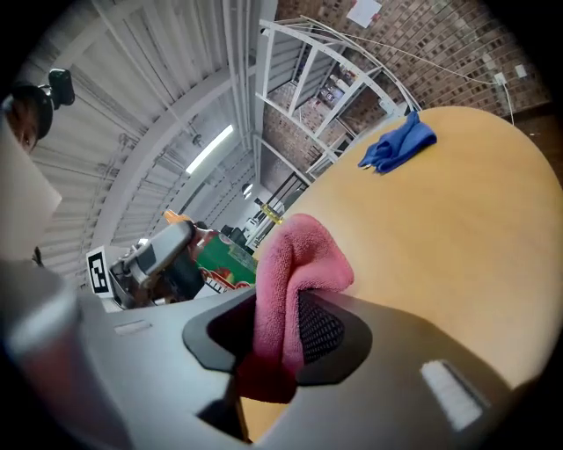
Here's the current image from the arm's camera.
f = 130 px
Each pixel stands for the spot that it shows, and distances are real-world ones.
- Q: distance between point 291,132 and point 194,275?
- 3.076m.
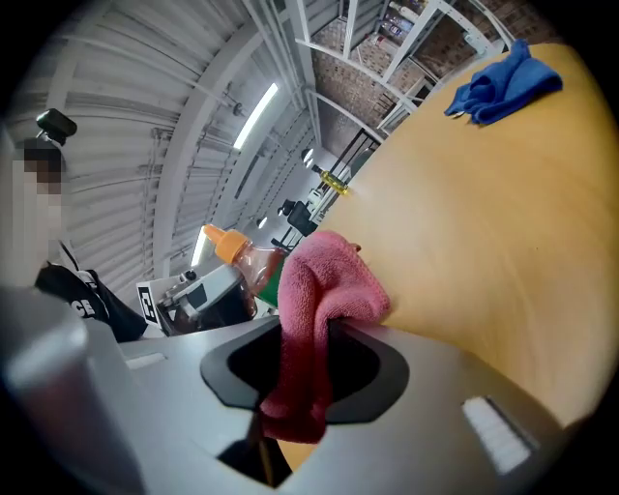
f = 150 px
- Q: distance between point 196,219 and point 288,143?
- 3.437m.
